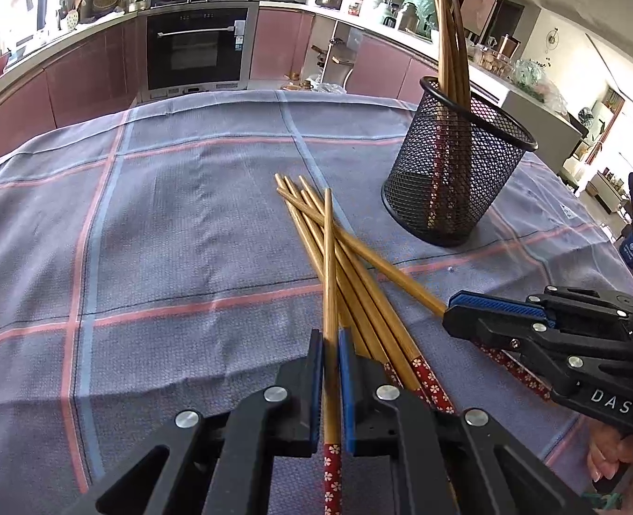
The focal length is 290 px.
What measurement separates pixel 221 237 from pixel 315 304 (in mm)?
67

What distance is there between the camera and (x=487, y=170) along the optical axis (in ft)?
0.48

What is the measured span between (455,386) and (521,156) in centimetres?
14.2

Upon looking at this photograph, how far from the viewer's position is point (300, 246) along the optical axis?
0.17 m

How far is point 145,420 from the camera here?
92 mm

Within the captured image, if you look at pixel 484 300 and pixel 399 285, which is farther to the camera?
pixel 399 285

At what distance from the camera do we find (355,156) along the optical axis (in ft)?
0.80

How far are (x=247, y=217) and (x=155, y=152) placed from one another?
111 millimetres

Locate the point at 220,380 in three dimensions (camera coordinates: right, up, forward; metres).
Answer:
(-0.042, -0.053, 0.112)

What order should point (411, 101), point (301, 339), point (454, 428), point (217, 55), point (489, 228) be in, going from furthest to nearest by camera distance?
1. point (217, 55)
2. point (411, 101)
3. point (489, 228)
4. point (301, 339)
5. point (454, 428)

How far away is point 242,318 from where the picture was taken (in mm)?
134

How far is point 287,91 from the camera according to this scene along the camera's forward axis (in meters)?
0.28

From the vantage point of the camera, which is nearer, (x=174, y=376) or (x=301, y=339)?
(x=174, y=376)

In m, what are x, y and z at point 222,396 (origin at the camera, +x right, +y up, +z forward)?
(-0.041, -0.059, 0.108)

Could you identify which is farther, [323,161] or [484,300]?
[323,161]

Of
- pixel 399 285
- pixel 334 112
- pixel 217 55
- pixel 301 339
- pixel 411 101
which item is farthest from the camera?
pixel 217 55

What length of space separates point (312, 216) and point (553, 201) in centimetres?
36.8

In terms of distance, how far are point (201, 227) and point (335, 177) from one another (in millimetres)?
110

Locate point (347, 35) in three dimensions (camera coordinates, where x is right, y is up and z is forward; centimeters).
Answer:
(15.5, 122.6, 123.9)

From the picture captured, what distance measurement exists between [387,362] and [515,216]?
22.9 centimetres

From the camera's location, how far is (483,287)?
6.91 inches

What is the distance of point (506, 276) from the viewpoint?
185 millimetres

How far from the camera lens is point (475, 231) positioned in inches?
8.38
